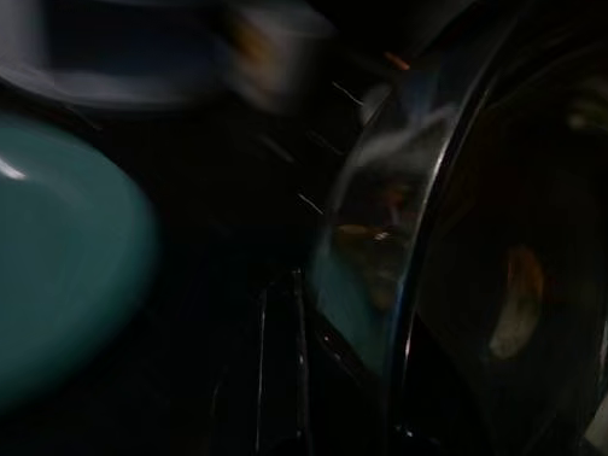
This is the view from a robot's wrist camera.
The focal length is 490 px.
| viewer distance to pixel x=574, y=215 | 16 cm |
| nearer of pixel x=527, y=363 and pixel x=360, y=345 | pixel x=360, y=345 |
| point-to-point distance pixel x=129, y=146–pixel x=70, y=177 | 8 cm |
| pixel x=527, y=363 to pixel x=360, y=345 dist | 12 cm |
